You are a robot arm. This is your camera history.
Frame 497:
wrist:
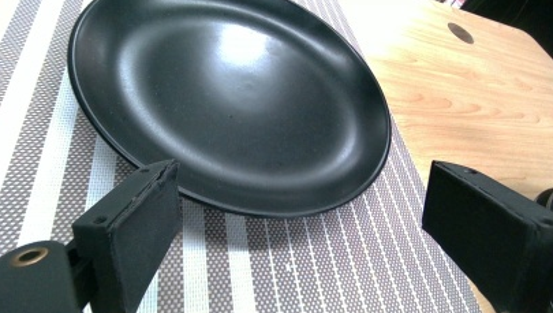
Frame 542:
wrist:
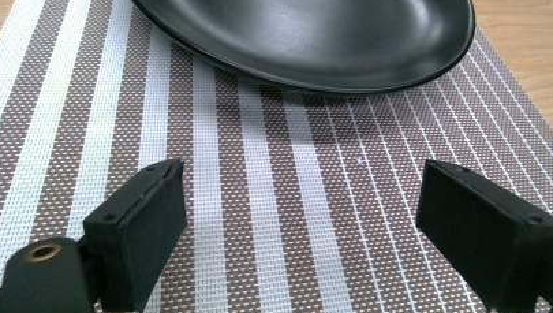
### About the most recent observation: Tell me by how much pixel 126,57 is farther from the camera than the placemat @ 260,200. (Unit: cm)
2.7 cm.

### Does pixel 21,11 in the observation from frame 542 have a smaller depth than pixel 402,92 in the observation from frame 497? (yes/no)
Yes.

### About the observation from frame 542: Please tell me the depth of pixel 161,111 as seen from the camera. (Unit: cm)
13.8 cm.

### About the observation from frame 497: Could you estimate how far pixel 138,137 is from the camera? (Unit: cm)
15.9 cm.

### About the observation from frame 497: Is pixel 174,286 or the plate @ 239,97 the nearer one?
Pixel 174,286.

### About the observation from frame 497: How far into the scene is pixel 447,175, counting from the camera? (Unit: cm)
8.0 cm.

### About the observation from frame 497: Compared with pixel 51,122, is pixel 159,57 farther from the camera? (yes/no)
Yes.

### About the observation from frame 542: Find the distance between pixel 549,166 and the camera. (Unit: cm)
16.1 cm.

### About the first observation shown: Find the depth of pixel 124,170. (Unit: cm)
15.7 cm.

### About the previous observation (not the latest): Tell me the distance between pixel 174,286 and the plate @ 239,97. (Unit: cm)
12.8 cm.

